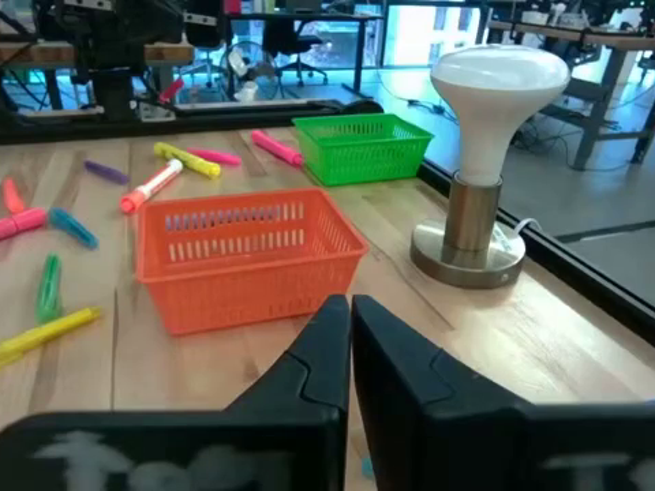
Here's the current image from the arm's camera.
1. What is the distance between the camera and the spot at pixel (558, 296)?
about 0.367 metres
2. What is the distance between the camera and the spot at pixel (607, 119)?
about 3.303 metres
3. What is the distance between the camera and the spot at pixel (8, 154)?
about 0.575 metres
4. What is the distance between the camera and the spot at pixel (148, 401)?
about 0.258 metres
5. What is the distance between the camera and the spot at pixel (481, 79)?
about 0.299 metres
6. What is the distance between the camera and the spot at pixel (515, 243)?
about 0.387 metres
